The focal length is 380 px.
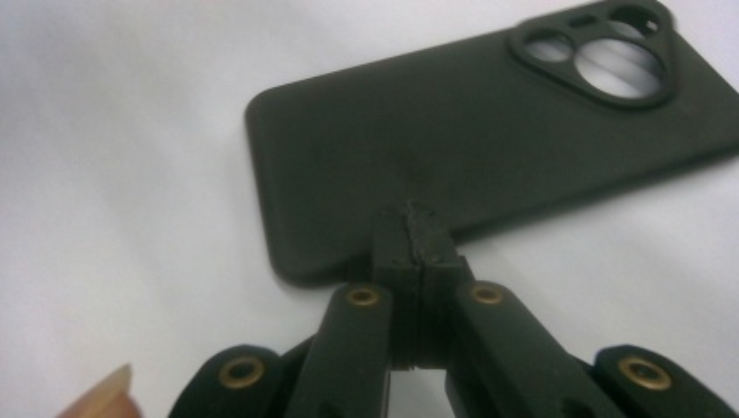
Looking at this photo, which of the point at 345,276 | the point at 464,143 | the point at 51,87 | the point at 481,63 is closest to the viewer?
the point at 345,276

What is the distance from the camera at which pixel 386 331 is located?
0.061m

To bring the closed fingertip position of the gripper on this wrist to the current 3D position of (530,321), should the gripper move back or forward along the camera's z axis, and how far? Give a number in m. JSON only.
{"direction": "back", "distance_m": 0.049}

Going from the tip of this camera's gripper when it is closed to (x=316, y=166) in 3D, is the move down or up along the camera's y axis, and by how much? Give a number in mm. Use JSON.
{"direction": "up", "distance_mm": 20}

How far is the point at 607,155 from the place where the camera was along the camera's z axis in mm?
108

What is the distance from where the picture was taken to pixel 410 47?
0.164 meters

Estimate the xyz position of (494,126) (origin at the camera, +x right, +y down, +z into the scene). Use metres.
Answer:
(0.040, -0.027, 0.121)

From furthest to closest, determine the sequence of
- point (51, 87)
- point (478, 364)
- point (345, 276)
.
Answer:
point (51, 87)
point (345, 276)
point (478, 364)

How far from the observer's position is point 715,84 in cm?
12.2

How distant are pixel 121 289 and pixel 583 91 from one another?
0.163 metres

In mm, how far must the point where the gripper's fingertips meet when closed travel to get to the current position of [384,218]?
17

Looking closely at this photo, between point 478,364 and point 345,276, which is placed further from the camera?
point 345,276

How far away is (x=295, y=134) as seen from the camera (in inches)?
5.10

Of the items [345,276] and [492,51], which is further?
[492,51]

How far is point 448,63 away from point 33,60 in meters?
0.186

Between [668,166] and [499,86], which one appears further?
[499,86]

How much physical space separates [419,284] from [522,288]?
0.146ft

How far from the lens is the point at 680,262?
11.4cm

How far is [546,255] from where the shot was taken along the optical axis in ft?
0.388

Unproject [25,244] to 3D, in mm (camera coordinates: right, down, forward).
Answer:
(-119, 12, 131)

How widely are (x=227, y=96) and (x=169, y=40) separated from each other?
0.160 feet

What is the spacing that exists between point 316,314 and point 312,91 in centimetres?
8.7

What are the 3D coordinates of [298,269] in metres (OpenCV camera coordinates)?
(-0.018, 0.015, 0.097)

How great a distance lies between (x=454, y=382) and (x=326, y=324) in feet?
0.096

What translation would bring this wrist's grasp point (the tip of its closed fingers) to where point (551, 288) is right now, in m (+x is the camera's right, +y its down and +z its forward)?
(0.046, 0.017, 0.001)

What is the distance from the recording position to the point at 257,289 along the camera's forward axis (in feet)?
0.389

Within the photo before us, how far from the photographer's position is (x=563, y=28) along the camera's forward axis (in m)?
0.144
